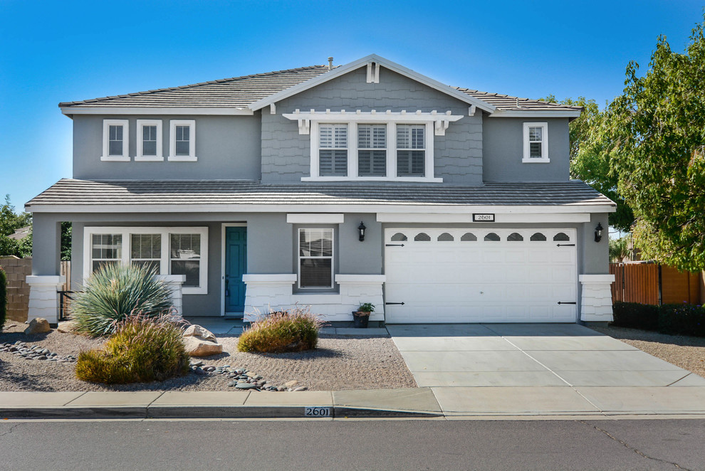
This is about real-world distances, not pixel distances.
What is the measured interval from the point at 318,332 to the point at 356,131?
596 centimetres

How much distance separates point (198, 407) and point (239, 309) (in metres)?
7.98

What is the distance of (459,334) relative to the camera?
12.4 metres

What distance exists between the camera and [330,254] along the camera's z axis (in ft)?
44.9

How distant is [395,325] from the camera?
1348 cm

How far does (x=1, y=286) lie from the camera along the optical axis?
11.9 meters

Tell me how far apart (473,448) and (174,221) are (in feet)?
35.4

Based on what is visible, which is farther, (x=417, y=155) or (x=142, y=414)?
(x=417, y=155)

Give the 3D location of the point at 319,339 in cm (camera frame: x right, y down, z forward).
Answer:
(-73, 228, 1166)

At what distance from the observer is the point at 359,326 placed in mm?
12969

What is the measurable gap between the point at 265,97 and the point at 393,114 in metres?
4.01

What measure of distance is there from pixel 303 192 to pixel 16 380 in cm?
765

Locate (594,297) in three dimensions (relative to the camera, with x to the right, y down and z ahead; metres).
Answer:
(6.11, 1.55, 13.36)

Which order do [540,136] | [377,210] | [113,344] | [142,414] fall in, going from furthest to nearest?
[540,136] → [377,210] → [113,344] → [142,414]

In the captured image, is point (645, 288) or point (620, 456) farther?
point (645, 288)

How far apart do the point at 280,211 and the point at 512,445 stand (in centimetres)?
864

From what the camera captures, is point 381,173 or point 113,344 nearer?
point 113,344

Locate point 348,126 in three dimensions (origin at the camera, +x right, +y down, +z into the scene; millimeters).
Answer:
(-107, -2984, 14461)

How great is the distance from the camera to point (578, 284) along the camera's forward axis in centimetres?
1365

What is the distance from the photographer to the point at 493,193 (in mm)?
14258

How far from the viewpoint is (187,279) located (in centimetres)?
1481

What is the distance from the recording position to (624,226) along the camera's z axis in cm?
2467

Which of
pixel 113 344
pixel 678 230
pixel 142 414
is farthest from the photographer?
pixel 678 230
